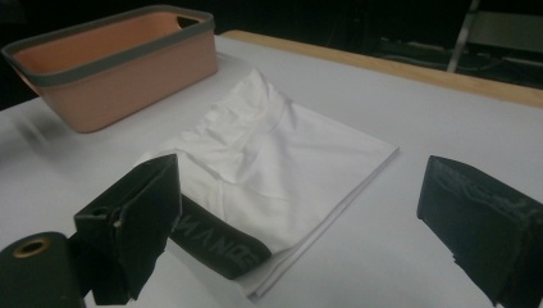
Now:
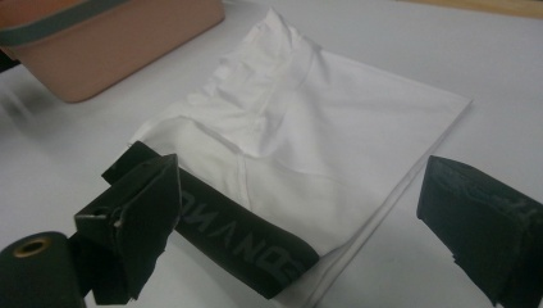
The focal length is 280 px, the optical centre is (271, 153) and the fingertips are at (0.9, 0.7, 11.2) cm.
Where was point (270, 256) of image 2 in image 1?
[235, 250]
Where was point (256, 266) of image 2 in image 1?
[225, 257]
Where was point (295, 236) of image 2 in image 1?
[255, 239]
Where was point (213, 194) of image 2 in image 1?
[197, 208]
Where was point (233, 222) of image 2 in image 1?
[211, 229]
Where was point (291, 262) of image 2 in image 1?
[250, 254]
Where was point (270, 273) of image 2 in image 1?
[234, 261]
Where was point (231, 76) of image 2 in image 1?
[218, 119]
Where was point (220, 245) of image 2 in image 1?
[199, 245]
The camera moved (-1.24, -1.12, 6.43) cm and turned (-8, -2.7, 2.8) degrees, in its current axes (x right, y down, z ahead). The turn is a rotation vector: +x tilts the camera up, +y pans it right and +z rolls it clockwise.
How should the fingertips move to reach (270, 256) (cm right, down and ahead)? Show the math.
In image 1: (235, 250)
Lens distortion: small
With the camera's turn undone = (235, 250) rotated by (8, 2.7, -2.8) degrees = (253, 209)
Shift in y = 209 - 256 = -47 px
Pixels from centre = 209 - 153 = 56 px
Depth = (focal length × move down - pixels from centre × move ahead) / shift = (280 × (-1.12) - 56 × 6.43) / (-47) = (-313.6 - 360.08) / (-47) = -673.68 / (-47) = 14.3 cm
Right of the camera = (x - centre x) × depth / focal length = (270 - 271) × 14.3 / 280 = -0.1 cm
Down from the camera = (y - centre y) × depth / focal length = (256 - 153) × 14.3 / 280 = 5.3 cm
From the fingertips = (right, down, depth) - fingertips = (-0.1, 5.3, 14.3) - (0.9, 0.7, 11.2) = (-1.0, 4.6, 3.1) cm
Is that point where the fingertips would close? no
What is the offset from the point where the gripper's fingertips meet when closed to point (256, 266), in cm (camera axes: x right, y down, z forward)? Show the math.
In image 1: (225, 257)
Lens distortion: small
With the camera's turn undone = (225, 257) rotated by (8, 2.7, -2.8) degrees = (244, 216)
Shift in y = 216 - 266 = -50 px
Pixels from centre = 216 - 153 = 63 px
Depth = (focal length × move down - pixels from centre × move ahead) / shift = (280 × (-1.12) - 63 × 6.43) / (-50) = (-313.6 - 405.09) / (-50) = -718.69 / (-50) = 14.4 cm
Right of the camera = (x - centre x) × depth / focal length = (256 - 271) × 14.4 / 280 = -0.8 cm
Down from the camera = (y - centre y) × depth / focal length = (266 - 153) × 14.4 / 280 = 5.8 cm
From the fingertips = (right, down, depth) - fingertips = (-0.8, 5.8, 14.4) - (0.9, 0.7, 11.2) = (-1.7, 5.1, 3.2) cm
Is that point where the fingertips would close? no
